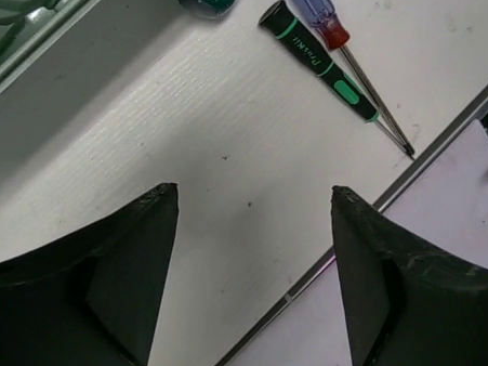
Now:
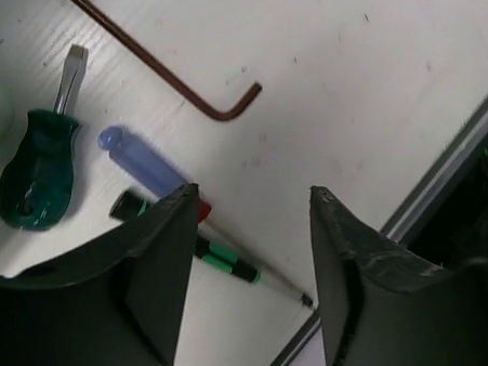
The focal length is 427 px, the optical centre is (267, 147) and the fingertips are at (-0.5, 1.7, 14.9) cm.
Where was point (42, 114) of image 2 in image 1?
out of view
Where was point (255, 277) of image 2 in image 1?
[373, 117]
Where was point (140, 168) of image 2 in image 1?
out of view
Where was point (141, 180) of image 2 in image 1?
out of view
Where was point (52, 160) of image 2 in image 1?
out of view
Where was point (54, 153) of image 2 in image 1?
out of view
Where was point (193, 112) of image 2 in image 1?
out of view
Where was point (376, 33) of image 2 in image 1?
out of view
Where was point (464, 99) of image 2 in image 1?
out of view
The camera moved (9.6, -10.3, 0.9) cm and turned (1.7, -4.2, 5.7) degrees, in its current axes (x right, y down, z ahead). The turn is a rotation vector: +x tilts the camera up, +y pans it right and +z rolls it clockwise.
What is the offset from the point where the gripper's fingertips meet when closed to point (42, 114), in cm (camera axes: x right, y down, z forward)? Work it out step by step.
Match in image 1: out of view, so can't triangulate
Depth ≈ 20.9 cm
Right of the camera = (x − centre x) × depth ÷ focal length = (42 − 267) × 20.9 ÷ 427 = -11.0 cm
Down from the camera = (y − centre y) × depth ÷ focal length = (114 − 147) × 20.9 ÷ 427 = -1.6 cm
Offset = (right, down, depth) − fingertips = (-11.0, -1.6, 20.9) − (-0.5, 1.7, 14.9) = (-10.5, -3.3, 6.0) cm
Between the fingers? no
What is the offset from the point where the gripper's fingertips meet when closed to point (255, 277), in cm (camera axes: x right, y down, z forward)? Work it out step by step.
Match in image 1: (373, 117)
Lens distortion: small
Corrected for the turn = (373, 117) rotated by (-1.7, 4.2, -5.7) degrees = (404, 117)
Disparity in y = 117 − 277 = -160 px
Pixels from centre = 117 − 147 = -30 px
Depth = (focal length × move down − pixels from centre × move ahead) ÷ disparity = (427 × (-10.3) − (-30) × 0.9) ÷ (-160) = (-4398.1 − (-27)) ÷ (-160) = -4371.1 ÷ (-160) = 27.3 cm
Right of the camera = (x − centre x) × depth ÷ focal length = (255 − 267) × 27.3 ÷ 427 = -0.8 cm
Down from the camera = (y − centre y) × depth ÷ focal length = (277 − 147) × 27.3 ÷ 427 = 8.3 cm
Offset = (right, down, depth) − fingertips = (-0.8, 8.3, 27.3) − (-0.5, 1.7, 14.9) = (-0.3, 6.6, 12.4) cm
Between the fingers? no
